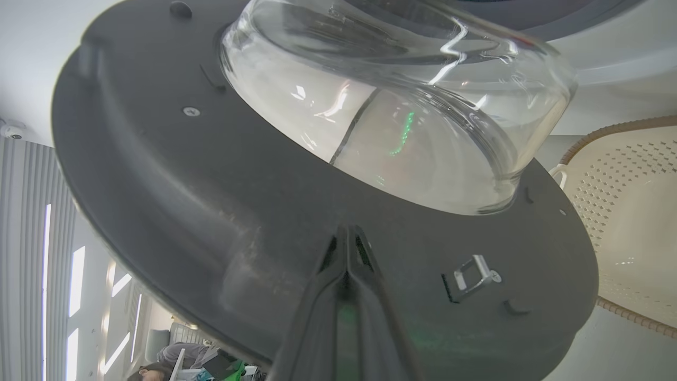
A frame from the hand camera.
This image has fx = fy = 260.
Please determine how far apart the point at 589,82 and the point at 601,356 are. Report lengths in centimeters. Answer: Approximately 43.2 cm.
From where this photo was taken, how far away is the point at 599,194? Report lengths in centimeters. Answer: The depth is 37.0 cm.
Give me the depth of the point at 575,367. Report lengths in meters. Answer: Maybe 0.426 m.
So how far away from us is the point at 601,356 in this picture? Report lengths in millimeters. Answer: Its depth is about 395 mm.
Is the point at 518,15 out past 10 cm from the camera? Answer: yes
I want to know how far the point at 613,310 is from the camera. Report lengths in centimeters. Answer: About 31.5 cm from the camera.
